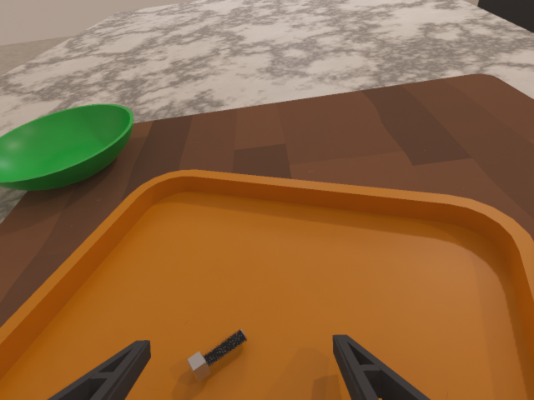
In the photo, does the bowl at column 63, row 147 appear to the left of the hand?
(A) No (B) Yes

(B) Yes

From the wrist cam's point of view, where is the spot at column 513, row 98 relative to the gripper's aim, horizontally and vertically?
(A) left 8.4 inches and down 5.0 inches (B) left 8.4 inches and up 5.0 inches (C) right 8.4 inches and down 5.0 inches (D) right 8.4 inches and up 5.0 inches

(D) right 8.4 inches and up 5.0 inches

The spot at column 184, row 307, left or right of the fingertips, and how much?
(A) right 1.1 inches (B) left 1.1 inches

(B) left 1.1 inches

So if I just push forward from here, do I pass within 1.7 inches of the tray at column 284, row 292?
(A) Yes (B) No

(A) Yes

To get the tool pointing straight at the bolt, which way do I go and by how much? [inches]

Left 0.6 inches and down 0.3 inches.

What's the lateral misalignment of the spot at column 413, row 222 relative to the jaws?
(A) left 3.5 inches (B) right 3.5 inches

(B) right 3.5 inches

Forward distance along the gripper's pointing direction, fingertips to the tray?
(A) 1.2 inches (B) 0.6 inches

(A) 1.2 inches

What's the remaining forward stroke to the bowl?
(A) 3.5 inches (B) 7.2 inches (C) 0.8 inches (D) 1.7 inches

(B) 7.2 inches

